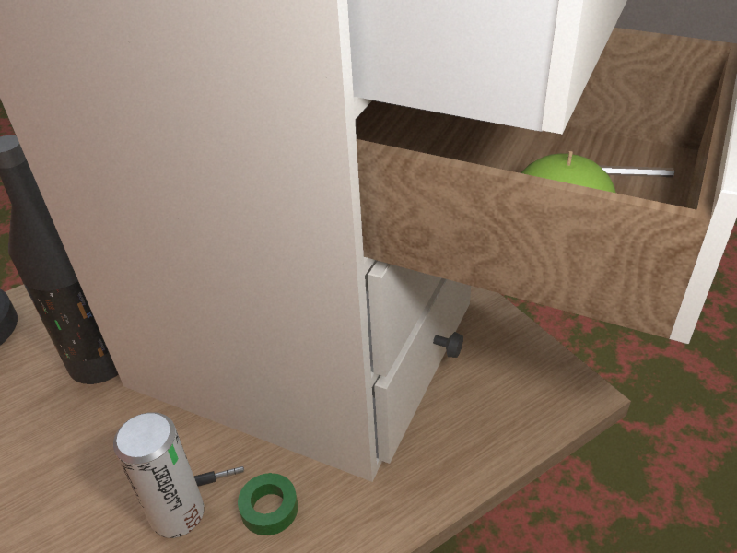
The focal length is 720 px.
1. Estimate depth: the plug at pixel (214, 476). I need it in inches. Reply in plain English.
Measured from the camera, the plug at pixel (214, 476) is 28.5 in away.
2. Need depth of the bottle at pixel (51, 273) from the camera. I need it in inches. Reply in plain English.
Looking through the camera, the bottle at pixel (51, 273) is about 28.4 in away.
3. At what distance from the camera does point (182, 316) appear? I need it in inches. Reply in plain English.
The range from the camera to point (182, 316) is 26.7 in.
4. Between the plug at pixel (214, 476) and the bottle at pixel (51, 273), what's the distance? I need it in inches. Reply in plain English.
Measured in 3D, the distance from the plug at pixel (214, 476) to the bottle at pixel (51, 273) is 10.3 in.
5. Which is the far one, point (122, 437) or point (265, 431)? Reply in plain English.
Comparing point (265, 431) and point (122, 437), the more distant object is point (265, 431).
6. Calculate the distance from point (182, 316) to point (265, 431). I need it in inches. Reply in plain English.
As the crow flies, point (182, 316) to point (265, 431) is 6.3 in.
